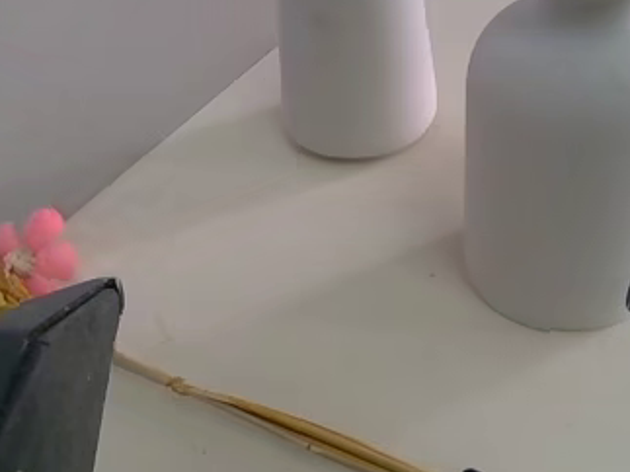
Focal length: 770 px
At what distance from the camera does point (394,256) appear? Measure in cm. 34.7 cm
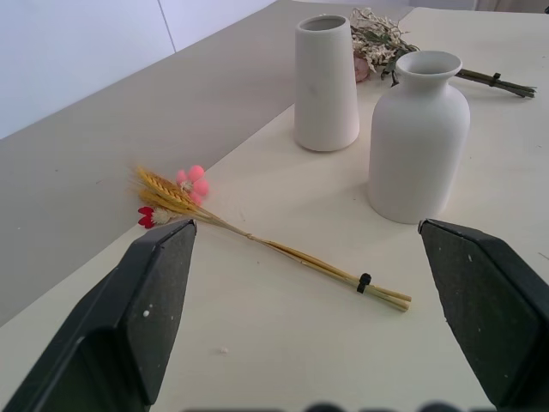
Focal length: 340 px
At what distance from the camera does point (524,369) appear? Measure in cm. 6.2 cm
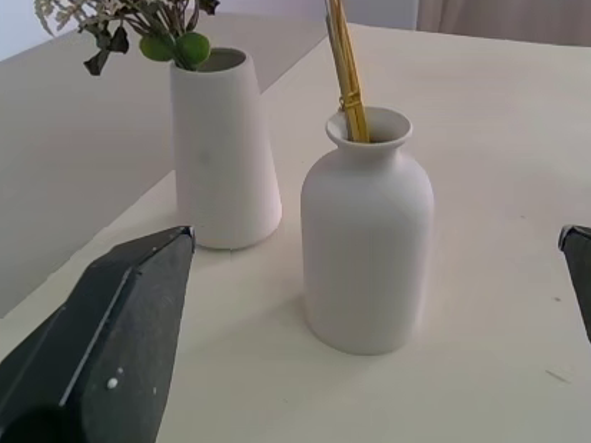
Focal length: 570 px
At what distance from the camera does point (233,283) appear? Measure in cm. 40.6 cm
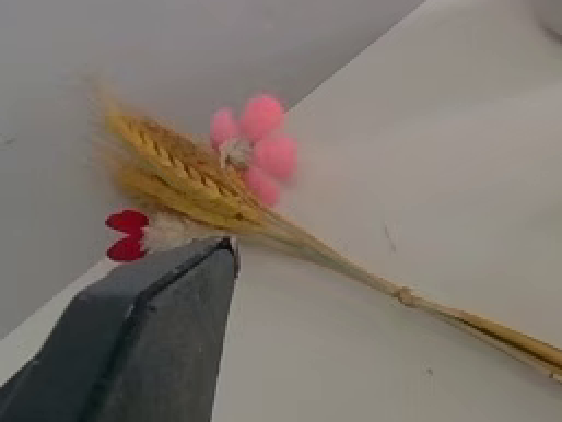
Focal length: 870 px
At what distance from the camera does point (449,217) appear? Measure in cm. 32.7 cm
